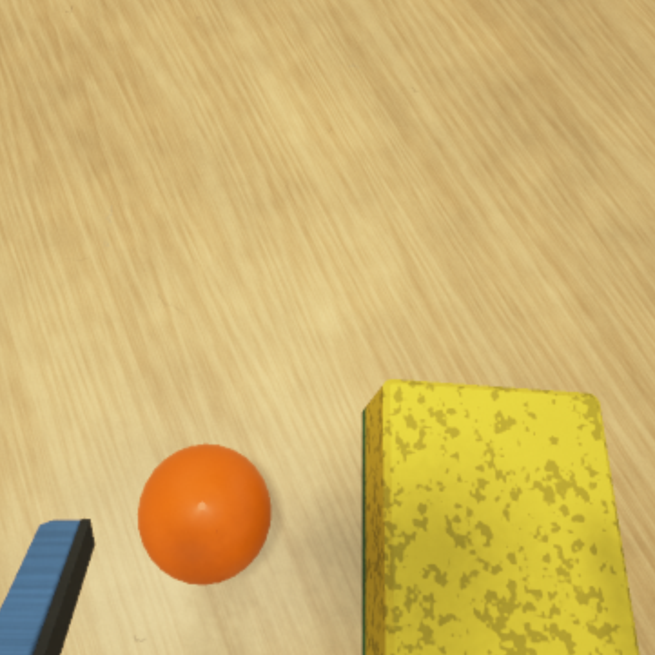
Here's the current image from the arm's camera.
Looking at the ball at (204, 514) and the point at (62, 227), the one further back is the point at (62, 227).
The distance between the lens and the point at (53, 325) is 0.241m.
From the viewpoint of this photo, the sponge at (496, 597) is 0.191m away.
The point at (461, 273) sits 0.273m from the camera.
